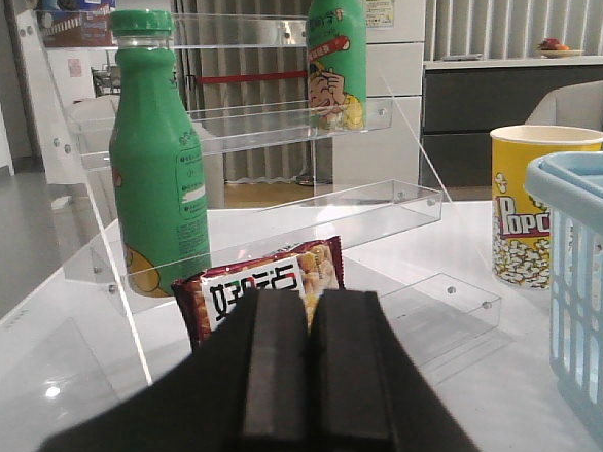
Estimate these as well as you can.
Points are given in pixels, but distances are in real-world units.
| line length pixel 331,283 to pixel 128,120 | 19.8 cm. |
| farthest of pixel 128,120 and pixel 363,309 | Pixel 128,120. |
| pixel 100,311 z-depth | 58.9 cm. |
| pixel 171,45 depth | 36.1 cm. |
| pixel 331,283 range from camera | 41.3 cm. |
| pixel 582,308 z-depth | 36.2 cm. |
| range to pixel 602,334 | 33.9 cm. |
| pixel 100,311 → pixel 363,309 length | 54.7 cm. |
